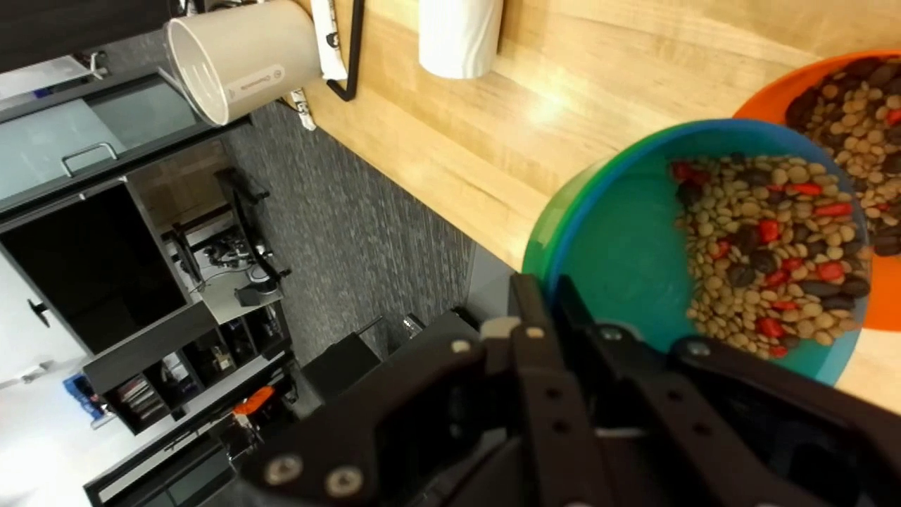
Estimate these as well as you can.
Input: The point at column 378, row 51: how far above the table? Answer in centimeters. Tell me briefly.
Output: It's 0.0cm up.
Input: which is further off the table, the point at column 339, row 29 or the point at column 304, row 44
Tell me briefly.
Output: The point at column 304, row 44 is higher.
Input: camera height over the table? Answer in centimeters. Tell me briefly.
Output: The camera is at 27.9cm.
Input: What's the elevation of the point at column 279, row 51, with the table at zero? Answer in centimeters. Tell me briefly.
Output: It's 5.0cm up.
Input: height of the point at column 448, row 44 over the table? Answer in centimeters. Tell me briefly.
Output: Its height is 4.4cm.
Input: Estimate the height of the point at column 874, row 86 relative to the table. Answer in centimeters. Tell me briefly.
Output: It's 2.2cm up.
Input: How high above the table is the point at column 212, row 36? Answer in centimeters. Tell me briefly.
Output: Its height is 10.3cm.
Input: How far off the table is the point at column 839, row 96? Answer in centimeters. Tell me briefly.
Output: Its height is 2.2cm.
